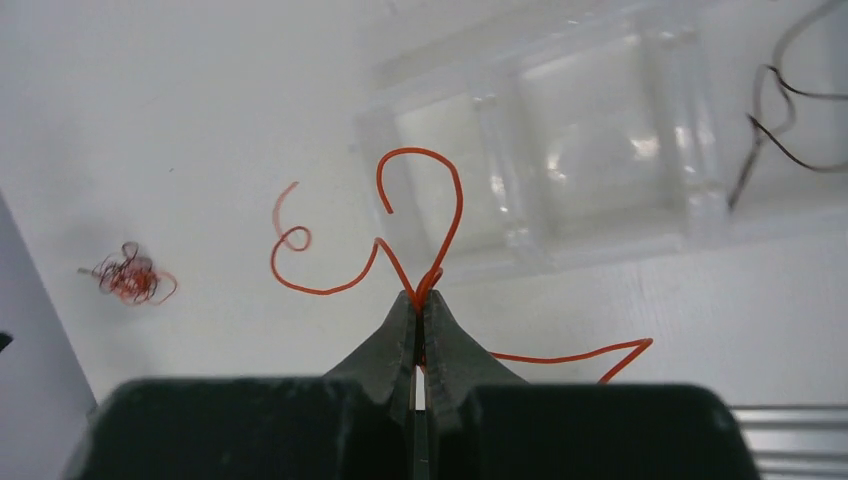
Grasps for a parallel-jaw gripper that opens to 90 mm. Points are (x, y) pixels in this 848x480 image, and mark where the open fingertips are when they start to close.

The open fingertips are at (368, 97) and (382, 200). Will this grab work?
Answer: Yes

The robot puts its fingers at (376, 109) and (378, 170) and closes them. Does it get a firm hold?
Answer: No

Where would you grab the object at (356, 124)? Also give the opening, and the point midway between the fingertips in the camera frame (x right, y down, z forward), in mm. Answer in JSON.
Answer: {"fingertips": [[374, 96], [380, 198]], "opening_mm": 89, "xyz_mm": [-42, -84, 382]}

